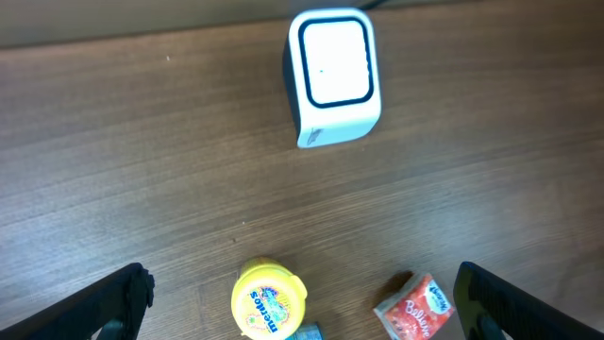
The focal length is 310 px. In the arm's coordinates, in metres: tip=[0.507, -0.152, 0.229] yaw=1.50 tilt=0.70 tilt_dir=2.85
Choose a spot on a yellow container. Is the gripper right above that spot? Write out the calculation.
Yellow container: at (269, 291)
Spot straight below the gripper: (259, 251)
Gap right in the picture ≈ 0.003 m
Gap up in the picture ≈ -0.025 m
Picture right, in the arm's axes = (cos(yaw), sin(yaw)) = (cos(1.50), sin(1.50)) = (0.071, 0.997)
Picture up, in the arm's axes = (-sin(yaw), cos(yaw)) = (-0.997, 0.071)
Move = gap right × picture right + gap up × picture up = 0.003 × (0.071, 0.997) + (-0.025) × (-0.997, 0.071) = (0.025, 0.001) m
Goal = tip + move = (0.507, -0.152) + (0.025, 0.001) = (0.532, -0.151) m
Distance to move = √(0.025² + 0.001²) = 0.025 m
Lined up (within 0.02 m)? 0.025 ≥ 0.02, so no
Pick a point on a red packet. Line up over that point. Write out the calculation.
Red packet: at (413, 313)
Spot straight below the gripper: (259, 251)
Gap right in the picture ≈ 0.158 m
Gap up in the picture ≈ -0.060 m
Picture right, in the arm's axes = (cos(yaw), sin(yaw)) = (cos(1.50), sin(1.50)) = (0.071, 0.997)
Picture up, in the arm's axes = (-sin(yaw), cos(yaw)) = (-0.997, 0.071)
Move = gap right × picture right + gap up × picture up = 0.158 × (0.071, 0.997) + (-0.060) × (-0.997, 0.071) = (0.071, 0.153) m
Goal = tip + move = (0.507, -0.152) + (0.071, 0.153) = (0.578, 0.001) m
Distance to move = √(0.071² + 0.153²) = 0.169 m
Lined up before the move (within 0.02 m)? 0.169 ≥ 0.02, so no
